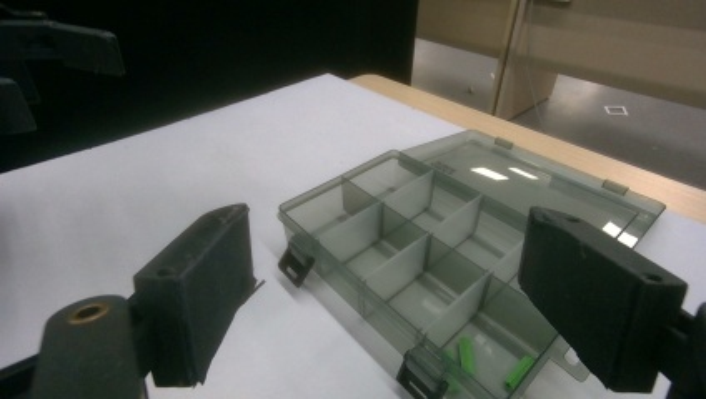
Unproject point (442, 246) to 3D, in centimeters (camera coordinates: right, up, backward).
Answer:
(6.1, -3.2, -24.5)

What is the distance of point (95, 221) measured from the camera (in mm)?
334

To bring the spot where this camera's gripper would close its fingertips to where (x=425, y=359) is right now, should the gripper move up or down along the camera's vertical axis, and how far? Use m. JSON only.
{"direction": "down", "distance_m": 0.078}

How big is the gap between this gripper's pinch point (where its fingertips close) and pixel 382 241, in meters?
0.19

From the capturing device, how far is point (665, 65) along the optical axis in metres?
1.11

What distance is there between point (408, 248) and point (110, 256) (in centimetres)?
24.7

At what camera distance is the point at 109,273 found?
0.28 meters

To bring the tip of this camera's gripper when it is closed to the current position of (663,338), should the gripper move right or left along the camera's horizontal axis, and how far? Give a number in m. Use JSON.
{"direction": "right", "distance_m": 0.046}

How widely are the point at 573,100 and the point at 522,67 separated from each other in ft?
1.63

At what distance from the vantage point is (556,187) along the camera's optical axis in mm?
342

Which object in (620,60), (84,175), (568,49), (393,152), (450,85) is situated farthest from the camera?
(450,85)

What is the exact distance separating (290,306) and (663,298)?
22.5 centimetres

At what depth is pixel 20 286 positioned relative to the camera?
0.911 feet

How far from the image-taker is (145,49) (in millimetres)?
588

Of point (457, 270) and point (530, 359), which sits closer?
point (530, 359)

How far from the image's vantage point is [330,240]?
0.26 m

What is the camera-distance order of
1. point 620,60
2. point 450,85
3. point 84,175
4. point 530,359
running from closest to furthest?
point 530,359 < point 84,175 < point 620,60 < point 450,85

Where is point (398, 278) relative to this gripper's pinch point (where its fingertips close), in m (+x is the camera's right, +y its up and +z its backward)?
(0.023, -0.048, -0.137)

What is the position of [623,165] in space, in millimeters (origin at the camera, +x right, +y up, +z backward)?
(306, 38, -405)

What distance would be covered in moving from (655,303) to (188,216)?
1.124 feet

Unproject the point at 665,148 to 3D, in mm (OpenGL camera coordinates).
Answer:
(1299, 210, -1492)

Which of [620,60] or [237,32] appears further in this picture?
[620,60]

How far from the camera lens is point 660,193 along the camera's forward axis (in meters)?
0.36

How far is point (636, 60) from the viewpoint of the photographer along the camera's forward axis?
1166 mm

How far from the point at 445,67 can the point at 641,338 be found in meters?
2.57

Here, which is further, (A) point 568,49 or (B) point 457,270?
(A) point 568,49

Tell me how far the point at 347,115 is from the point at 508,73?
136.8 centimetres
